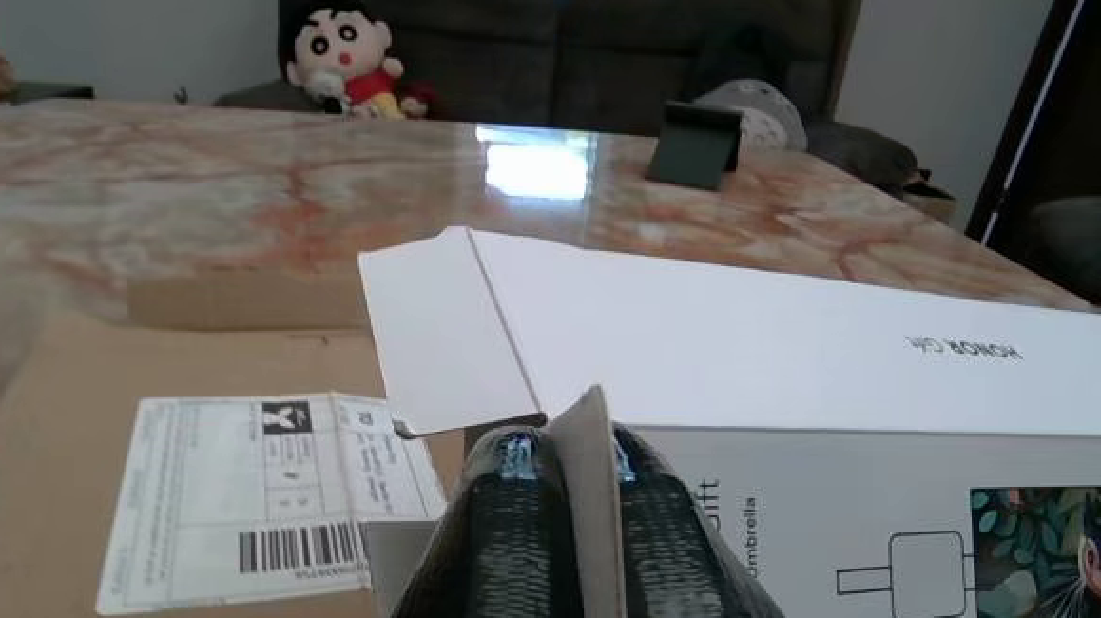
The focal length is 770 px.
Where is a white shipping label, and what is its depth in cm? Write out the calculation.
Location: (246, 499)
Edges: (116, 508), (436, 477)
Apparent size = √((436 - 116)² + (508 - 477)²) = 321 px
Real size ≈ 9.3 cm
Depth = focal length · real size / apparent size = 770 · 9.3 / 321 = 22.3 cm
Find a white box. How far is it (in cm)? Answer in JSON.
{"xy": [879, 442], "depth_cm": 15.0}
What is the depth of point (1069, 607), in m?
0.17
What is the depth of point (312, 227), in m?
0.51
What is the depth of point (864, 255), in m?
0.56
